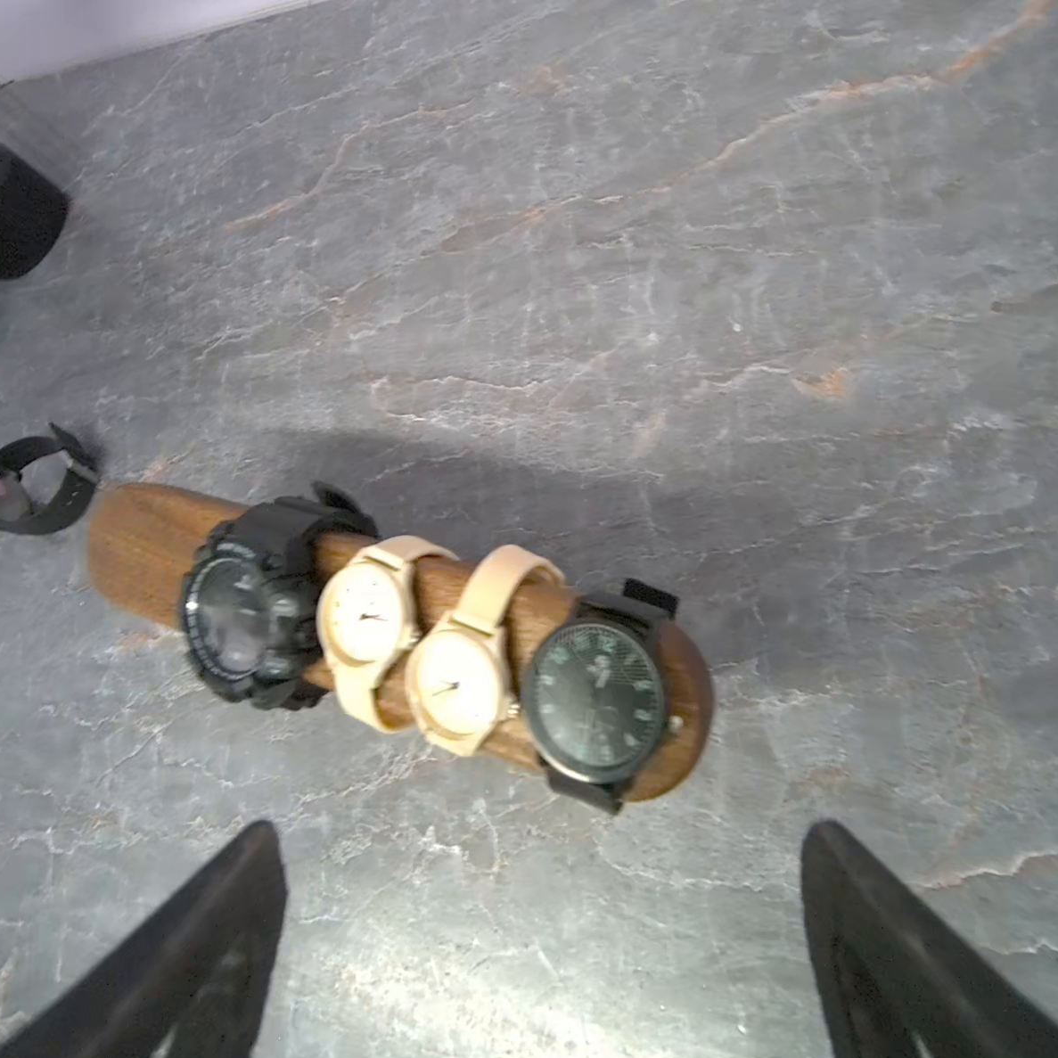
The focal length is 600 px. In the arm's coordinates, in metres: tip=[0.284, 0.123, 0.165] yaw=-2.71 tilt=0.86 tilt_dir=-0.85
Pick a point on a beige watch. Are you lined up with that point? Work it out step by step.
Beige watch: pixel (457, 662)
Spot straight below the gripper: (626, 817)
Gap right in the picture ≈ -0.045 m
Gap up in the picture ≈ 0.038 m
Picture right, in the arm's axes = (cos(yaw), sin(yaw)) = (cos(-2.71), sin(-2.71)) = (-0.908, -0.418)
Picture up, in the arm's axes = (-sin(yaw), cos(yaw)) = (0.418, -0.908)
Move = gap right × picture right + gap up × picture up = -0.045 × (-0.908, -0.418) + 0.038 × (0.418, -0.908) = (0.057, -0.016) m
Goal = tip + move = (0.284, 0.123) + (0.057, -0.016) = (0.341, 0.107) m
Length of the move = √(0.057² + (-0.016)²) = 0.059 m
Lined up (within 0.02 m)? 0.059 ≥ 0.02, so no
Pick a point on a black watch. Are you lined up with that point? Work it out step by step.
Black watch: pixel (250, 588)
Spot straight below the gripper: (626, 817)
Gap right in the picture ≈ -0.115 m
Gap up in the picture ≈ 0.061 m
Picture right, in the arm's axes = (cos(yaw), sin(yaw)) = (cos(-2.71), sin(-2.71)) = (-0.908, -0.418)
Picture up, in the arm's axes = (-sin(yaw), cos(yaw)) = (0.418, -0.908)
Move = gap right × picture right + gap up × picture up = -0.115 × (-0.908, -0.418) + 0.061 × (0.418, -0.908) = (0.130, -0.007) m
Goal = tip + move = (0.284, 0.123) + (0.130, -0.007) = (0.414, 0.116) m
Length of the move = √(0.130² + (-0.007)²) = 0.130 m
Lined up (within 0.02 m)? 0.130 ≥ 0.02, so no
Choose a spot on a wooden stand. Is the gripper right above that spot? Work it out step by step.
Wooden stand: pixel (154, 521)
Spot straight below the gripper: (626, 817)
Gap right in the picture ≈ -0.182 m
Gap up in the picture ≈ 0.095 m
Picture right, in the arm's axes = (cos(yaw), sin(yaw)) = (cos(-2.71), sin(-2.71)) = (-0.908, -0.418)
Picture up, in the arm's axes = (-sin(yaw), cos(yaw)) = (0.418, -0.908)
Move = gap right × picture right + gap up × picture up = -0.182 × (-0.908, -0.418) + 0.095 × (0.418, -0.908) = (0.205, -0.010) m
Goal = tip + move = (0.284, 0.123) + (0.205, -0.010) = (0.489, 0.113) m
Length of the move = √(0.205² + (-0.010)²) = 0.205 m
Lined up (within 0.02 m)? 0.205 ≥ 0.02, so no
